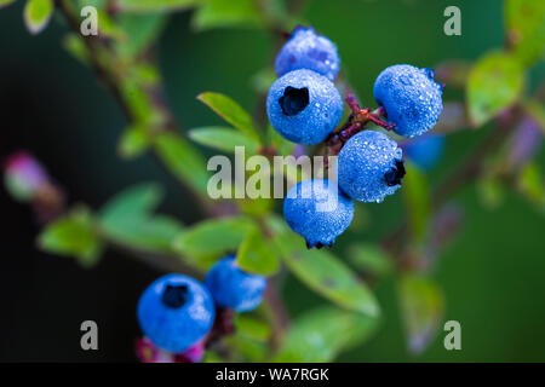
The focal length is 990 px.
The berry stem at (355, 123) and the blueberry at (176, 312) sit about 2.7 cm from each other.
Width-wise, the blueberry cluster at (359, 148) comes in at 2.0 cm.
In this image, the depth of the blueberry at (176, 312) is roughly 10.5 cm.
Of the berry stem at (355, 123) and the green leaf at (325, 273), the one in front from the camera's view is the berry stem.
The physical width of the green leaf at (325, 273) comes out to 0.5 cm.
